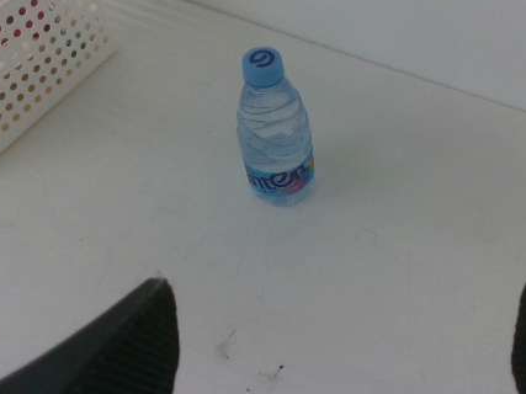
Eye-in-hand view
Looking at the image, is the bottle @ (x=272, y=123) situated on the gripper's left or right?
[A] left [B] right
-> A
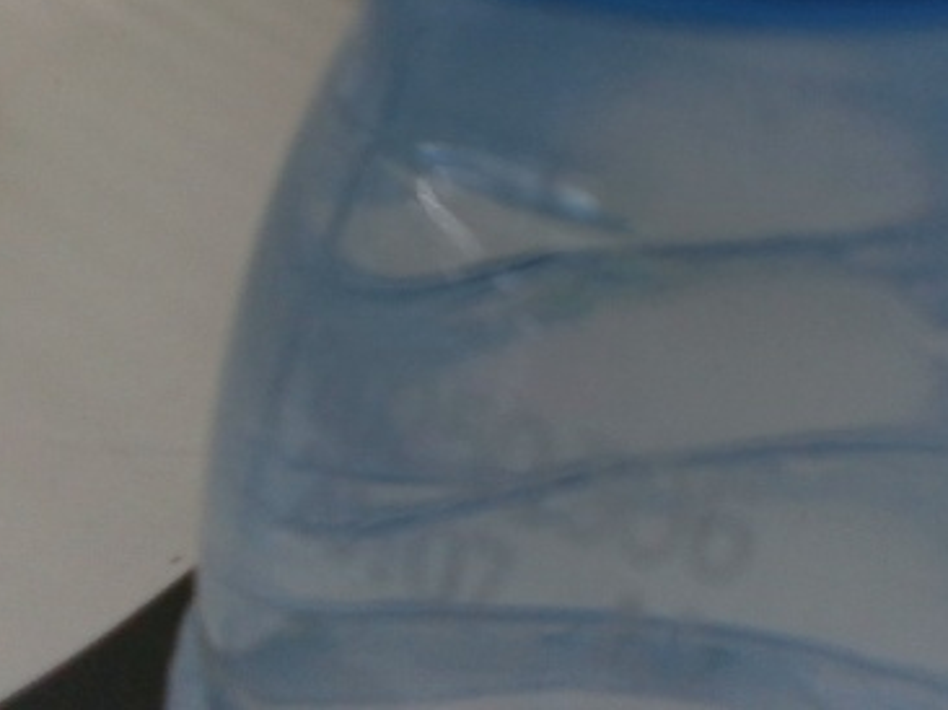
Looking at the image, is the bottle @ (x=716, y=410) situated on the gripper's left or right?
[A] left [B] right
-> B
